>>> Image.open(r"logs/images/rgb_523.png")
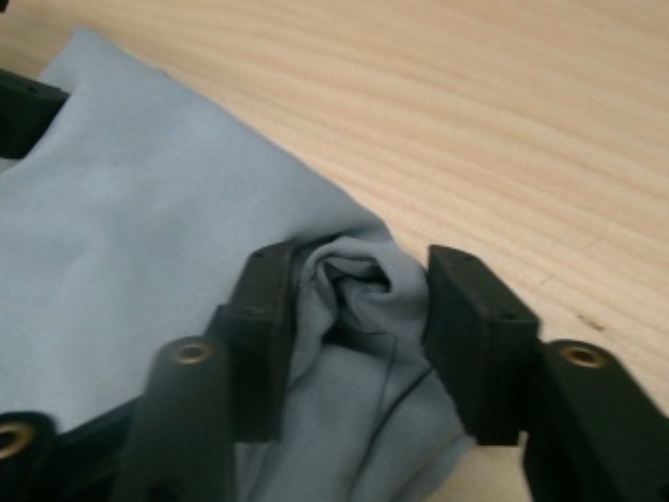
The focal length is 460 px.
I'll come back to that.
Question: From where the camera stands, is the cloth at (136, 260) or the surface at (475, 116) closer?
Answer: The cloth at (136, 260) is closer to the camera.

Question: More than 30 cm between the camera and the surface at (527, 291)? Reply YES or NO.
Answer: NO

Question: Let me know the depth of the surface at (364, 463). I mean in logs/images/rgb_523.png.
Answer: 9.9 cm, roughly.

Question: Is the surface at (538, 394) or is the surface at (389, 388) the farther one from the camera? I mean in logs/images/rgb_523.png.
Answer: I'd go with the surface at (389, 388).

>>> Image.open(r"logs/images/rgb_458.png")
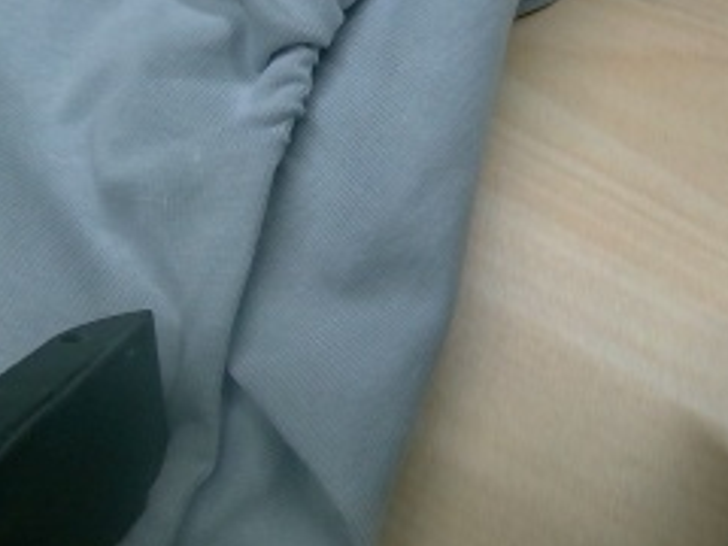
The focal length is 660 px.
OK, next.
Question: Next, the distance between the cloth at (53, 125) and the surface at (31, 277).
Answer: About 2.6 cm, straight-line.

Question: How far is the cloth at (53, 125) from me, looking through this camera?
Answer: The cloth at (53, 125) sits about 11.2 cm away.

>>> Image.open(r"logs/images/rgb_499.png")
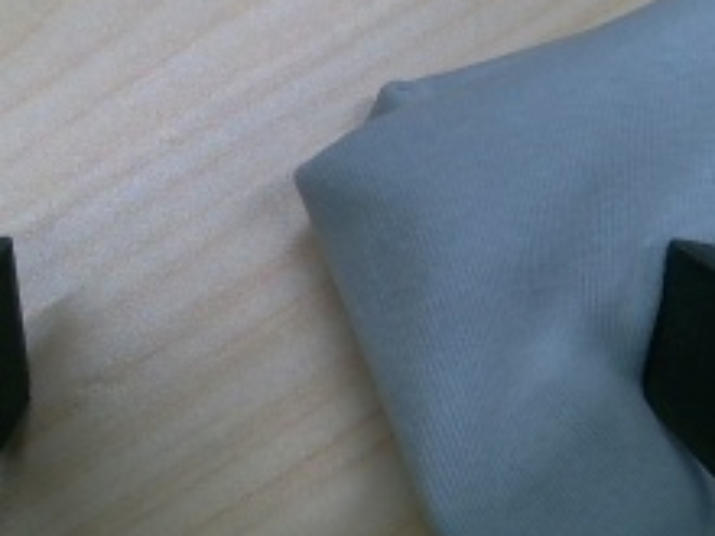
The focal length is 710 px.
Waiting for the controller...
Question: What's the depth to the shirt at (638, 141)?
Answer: Roughly 9.7 cm from the viewpoint.

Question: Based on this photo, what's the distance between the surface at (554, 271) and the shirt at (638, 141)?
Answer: My estimate is 2.1 cm.

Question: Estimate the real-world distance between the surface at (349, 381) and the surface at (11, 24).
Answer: Roughly 8.1 cm.

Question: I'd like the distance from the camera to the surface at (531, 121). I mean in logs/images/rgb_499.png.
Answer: Approximately 9.6 cm.

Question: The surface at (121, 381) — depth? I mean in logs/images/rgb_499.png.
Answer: It's 9.8 cm away.

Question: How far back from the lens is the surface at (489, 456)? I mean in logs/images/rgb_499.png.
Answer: It's about 9.0 cm away.

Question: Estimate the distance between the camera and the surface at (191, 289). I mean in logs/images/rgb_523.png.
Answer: Depth: 12.2 cm.

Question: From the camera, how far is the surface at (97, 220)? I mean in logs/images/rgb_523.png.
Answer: I'd estimate 13.7 cm.

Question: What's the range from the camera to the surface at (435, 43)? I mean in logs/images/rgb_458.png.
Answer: I'd say 10.8 cm.

